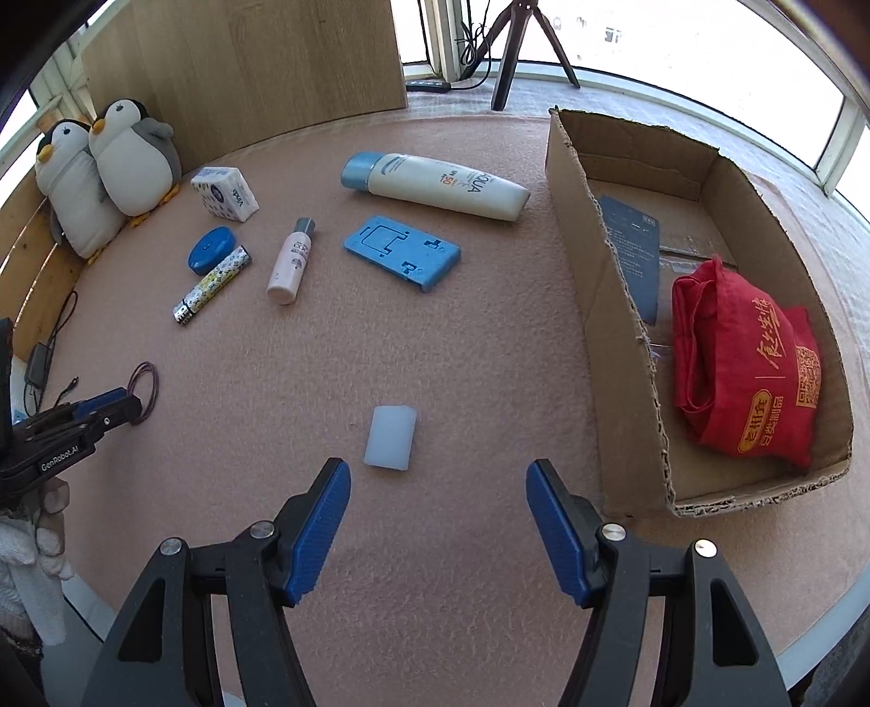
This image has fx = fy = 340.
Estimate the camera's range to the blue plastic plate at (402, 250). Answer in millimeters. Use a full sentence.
Measured from the camera, the blue plastic plate at (402, 250) is 201 mm away.
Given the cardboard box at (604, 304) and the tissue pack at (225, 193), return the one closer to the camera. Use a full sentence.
Measured from the camera, the closer of the cardboard box at (604, 304) and the tissue pack at (225, 193) is the cardboard box.
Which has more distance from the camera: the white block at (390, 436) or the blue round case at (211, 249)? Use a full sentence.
Of the pair the blue round case at (211, 249) and the white block at (390, 436), the one farther out is the blue round case.
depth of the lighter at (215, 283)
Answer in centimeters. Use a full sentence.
The lighter at (215, 283) appears at a camera distance of 21.4 cm.
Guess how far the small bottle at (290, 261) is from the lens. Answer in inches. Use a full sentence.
From the lens, the small bottle at (290, 261) is about 7.7 in away.
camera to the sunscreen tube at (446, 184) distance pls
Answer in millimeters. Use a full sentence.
The depth of the sunscreen tube at (446, 184) is 200 mm.
